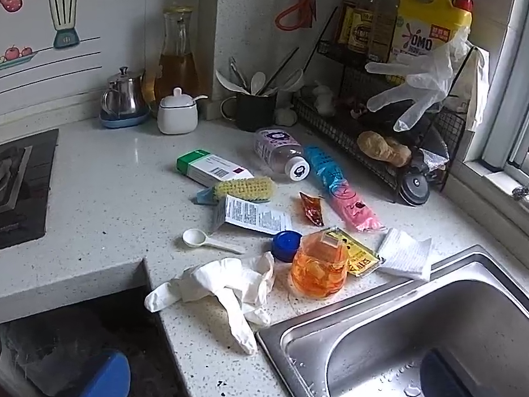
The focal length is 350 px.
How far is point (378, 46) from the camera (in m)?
0.580
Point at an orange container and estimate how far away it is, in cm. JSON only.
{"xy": [319, 264], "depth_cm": 37.2}
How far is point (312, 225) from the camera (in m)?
0.505
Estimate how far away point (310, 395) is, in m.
0.310
